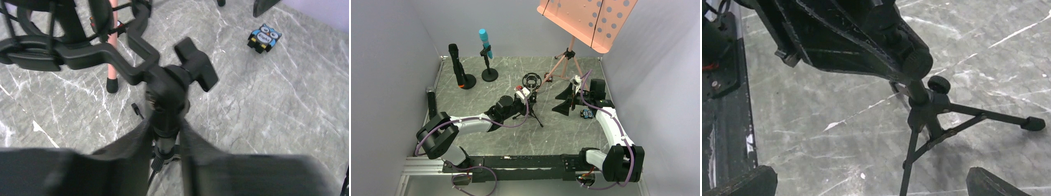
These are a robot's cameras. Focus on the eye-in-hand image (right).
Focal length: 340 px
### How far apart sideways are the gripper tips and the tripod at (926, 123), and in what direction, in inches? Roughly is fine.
Right by 2in

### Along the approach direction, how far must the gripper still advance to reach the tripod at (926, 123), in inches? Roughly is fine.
5in

